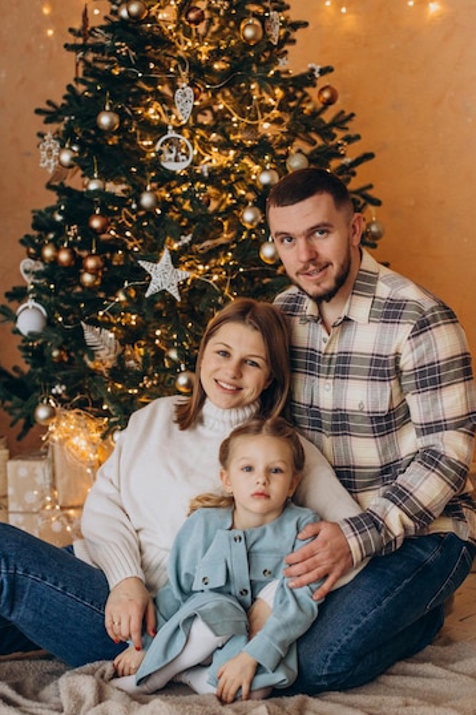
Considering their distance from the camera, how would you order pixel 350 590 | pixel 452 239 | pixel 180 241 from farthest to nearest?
pixel 452 239 > pixel 180 241 > pixel 350 590

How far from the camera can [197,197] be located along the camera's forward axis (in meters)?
2.99

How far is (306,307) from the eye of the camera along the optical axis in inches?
92.0

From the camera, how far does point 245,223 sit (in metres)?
3.04

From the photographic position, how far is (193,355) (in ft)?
9.92

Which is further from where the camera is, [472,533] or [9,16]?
[9,16]

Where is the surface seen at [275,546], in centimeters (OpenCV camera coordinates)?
(8, 39, 204)

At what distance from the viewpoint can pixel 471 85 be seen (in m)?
4.20

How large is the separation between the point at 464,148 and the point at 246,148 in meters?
1.53

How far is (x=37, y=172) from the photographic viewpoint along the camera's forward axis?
4528 millimetres

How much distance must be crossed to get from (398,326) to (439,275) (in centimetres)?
228

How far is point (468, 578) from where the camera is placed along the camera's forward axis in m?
3.05

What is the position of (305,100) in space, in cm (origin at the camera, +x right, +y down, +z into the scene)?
(22, -85, 325)

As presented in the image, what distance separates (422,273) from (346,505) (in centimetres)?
247

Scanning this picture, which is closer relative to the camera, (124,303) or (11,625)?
(11,625)

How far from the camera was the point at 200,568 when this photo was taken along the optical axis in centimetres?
202

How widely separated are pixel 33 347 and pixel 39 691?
53.1 inches

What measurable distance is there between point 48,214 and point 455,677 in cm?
191

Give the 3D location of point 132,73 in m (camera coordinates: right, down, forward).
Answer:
(-0.33, -0.89, 3.10)

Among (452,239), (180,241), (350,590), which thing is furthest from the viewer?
(452,239)

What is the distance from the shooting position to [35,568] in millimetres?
2033

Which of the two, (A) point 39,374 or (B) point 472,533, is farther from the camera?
(A) point 39,374

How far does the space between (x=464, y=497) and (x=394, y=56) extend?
8.94 feet
